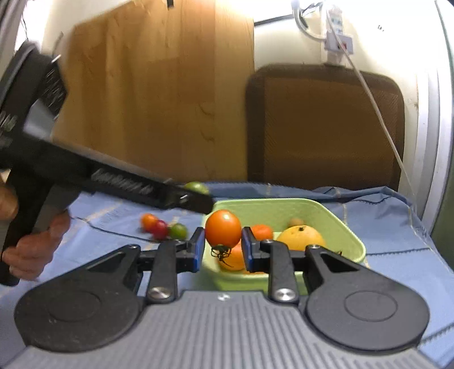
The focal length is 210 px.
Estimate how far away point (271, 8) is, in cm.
34.3
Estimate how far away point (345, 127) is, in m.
0.37
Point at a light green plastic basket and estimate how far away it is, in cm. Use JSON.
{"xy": [275, 213], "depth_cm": 31.1}
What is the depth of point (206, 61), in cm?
40.9
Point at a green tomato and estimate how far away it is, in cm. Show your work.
Position in the image: (178, 232)
Edge pixels: (169, 230), (187, 232)
Size in pixels = sqrt((187 - 169)**2 + (232 - 230)**2) = 18 px
True size ~ 2.6 cm
Distance = focal length * true size / size in pixels = 210 * 2.6 / 18 = 30.3 cm
